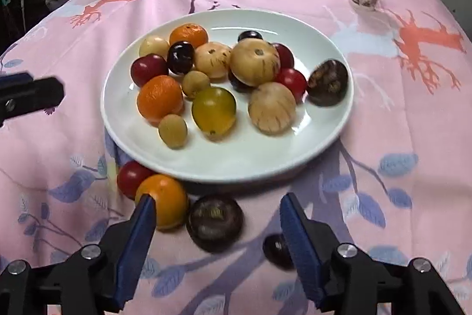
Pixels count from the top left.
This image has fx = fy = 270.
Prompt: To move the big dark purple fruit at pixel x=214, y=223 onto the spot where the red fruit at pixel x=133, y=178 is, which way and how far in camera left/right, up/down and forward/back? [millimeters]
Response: left 64 mm, up 26 mm, forward 23 mm

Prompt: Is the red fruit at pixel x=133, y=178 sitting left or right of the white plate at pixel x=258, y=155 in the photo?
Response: left

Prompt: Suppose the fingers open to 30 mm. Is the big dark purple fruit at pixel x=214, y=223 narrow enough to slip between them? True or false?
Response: false

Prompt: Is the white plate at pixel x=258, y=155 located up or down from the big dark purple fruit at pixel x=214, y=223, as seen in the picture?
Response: up

